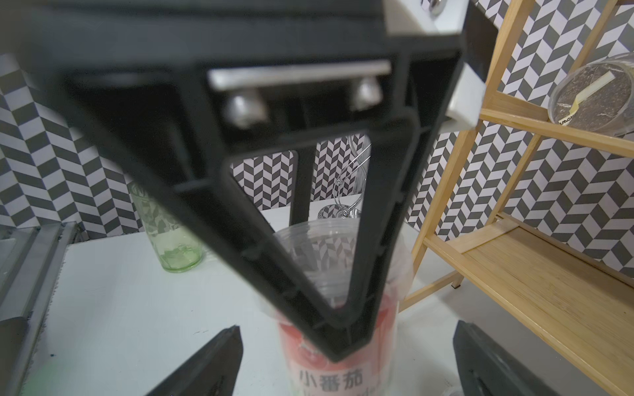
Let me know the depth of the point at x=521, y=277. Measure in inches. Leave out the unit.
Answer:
9.3
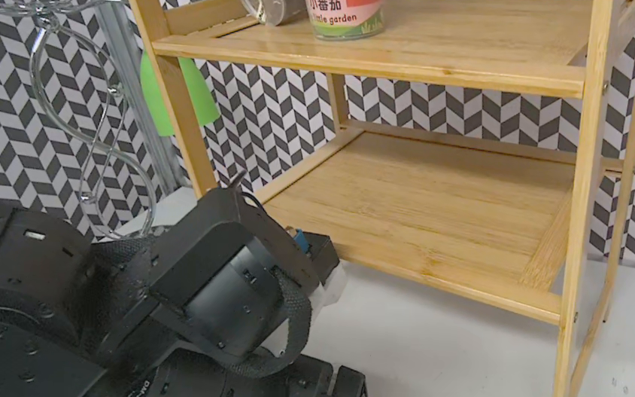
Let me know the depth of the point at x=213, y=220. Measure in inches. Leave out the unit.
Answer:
9.7
